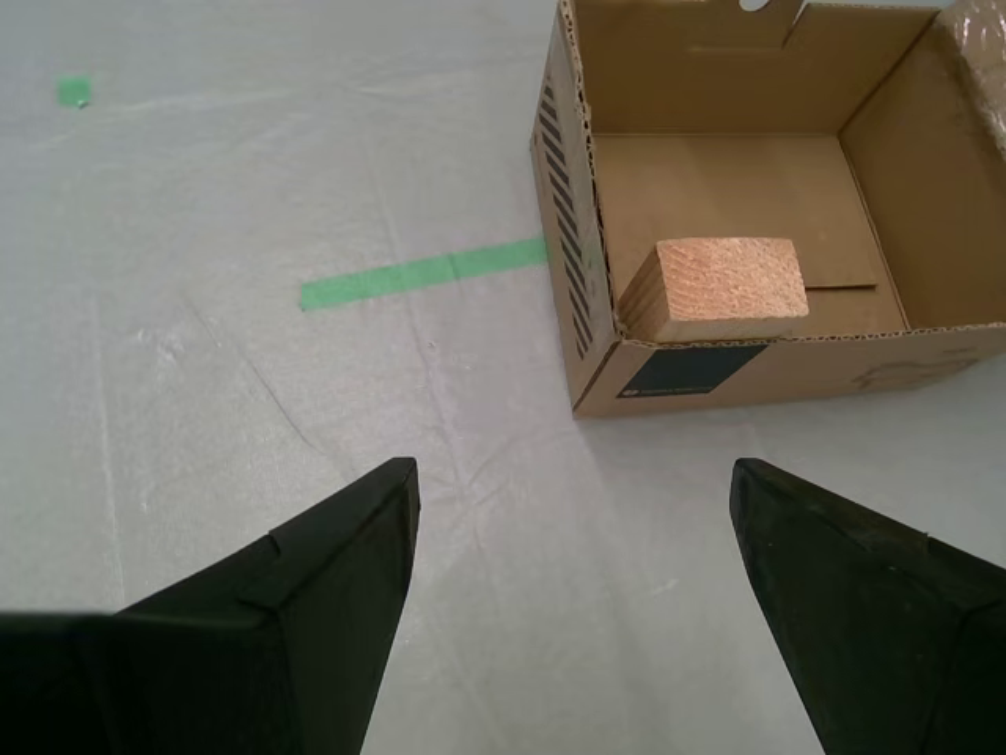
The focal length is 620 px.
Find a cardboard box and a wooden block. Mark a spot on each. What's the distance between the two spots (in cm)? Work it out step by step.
Cardboard box: pixel (833, 129), depth ≈ 44.2 cm
Wooden block: pixel (700, 290), depth ≈ 24.6 cm
Gap across the image ≈ 21.4 cm
Depth gap = 44.2 - 24.6 = 19.6 cm
Distance = sqrt(gap across the image^2 + depth gap^2) = sqrt(21.4^2 + 19.6^2) = 29.0 cm
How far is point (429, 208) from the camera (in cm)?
39.7
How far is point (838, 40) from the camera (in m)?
0.366
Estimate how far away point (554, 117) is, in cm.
32.5
